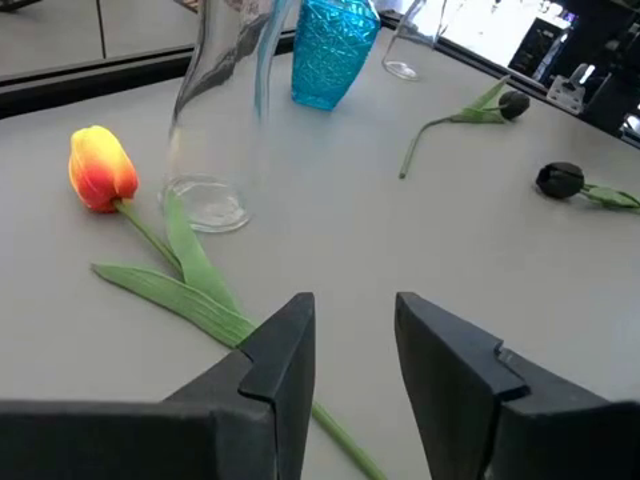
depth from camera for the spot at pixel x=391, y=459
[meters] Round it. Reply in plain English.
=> The camera sees the spot at pixel x=391, y=459 at a depth of 0.19 meters.
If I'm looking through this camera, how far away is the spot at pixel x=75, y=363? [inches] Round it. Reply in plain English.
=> From the lens, the spot at pixel x=75, y=363 is about 7 inches away.
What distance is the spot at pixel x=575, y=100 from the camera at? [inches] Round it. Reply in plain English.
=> The range from the camera to the spot at pixel x=575, y=100 is 27 inches.
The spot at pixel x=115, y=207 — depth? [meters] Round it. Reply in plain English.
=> The spot at pixel x=115, y=207 appears at a camera distance of 0.24 meters.
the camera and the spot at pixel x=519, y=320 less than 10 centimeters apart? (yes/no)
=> no
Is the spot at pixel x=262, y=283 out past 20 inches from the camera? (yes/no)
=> no
